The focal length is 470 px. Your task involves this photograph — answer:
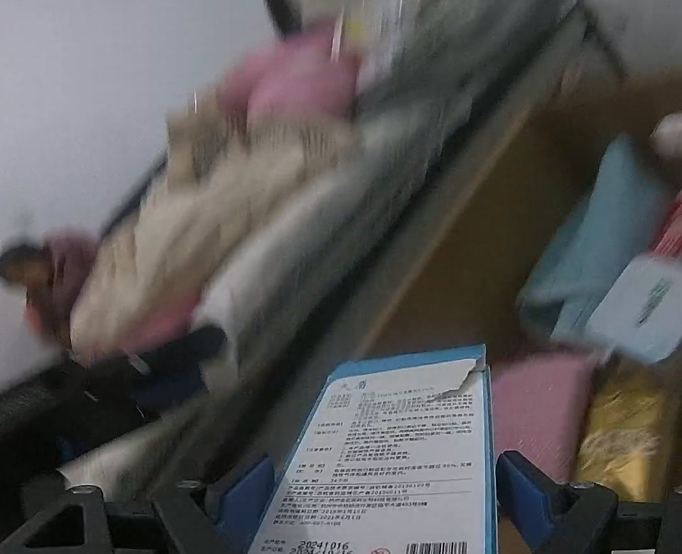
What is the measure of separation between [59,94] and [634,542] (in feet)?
9.39

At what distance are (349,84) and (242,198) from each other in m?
0.39

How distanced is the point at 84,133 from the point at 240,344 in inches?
87.41

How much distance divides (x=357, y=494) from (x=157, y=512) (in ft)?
0.17

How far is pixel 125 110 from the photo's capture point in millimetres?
2348

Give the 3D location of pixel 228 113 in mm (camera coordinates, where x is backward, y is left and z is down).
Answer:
(-1169, 295, -427)

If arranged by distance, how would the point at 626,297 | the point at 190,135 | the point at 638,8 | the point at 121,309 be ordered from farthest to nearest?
1. the point at 638,8
2. the point at 190,135
3. the point at 121,309
4. the point at 626,297

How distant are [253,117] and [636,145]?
2.669ft

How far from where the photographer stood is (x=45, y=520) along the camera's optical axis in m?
0.07

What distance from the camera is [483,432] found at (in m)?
0.12

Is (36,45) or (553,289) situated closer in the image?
(553,289)

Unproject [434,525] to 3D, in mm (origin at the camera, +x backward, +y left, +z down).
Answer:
(-93, -20, 54)

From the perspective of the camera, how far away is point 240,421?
29.08 inches

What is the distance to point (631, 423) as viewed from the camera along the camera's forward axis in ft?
0.74

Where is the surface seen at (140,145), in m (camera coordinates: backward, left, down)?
(-2.403, 1.101, -0.744)

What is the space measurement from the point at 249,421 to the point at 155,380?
1.919 ft

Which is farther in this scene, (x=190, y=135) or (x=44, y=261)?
(x=44, y=261)

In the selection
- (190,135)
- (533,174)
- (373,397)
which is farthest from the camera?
(190,135)

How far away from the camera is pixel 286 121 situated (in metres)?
0.90

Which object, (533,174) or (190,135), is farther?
(190,135)

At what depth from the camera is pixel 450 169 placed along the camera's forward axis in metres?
0.88

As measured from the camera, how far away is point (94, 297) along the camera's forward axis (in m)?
0.79

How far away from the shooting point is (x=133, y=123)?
2.38 metres
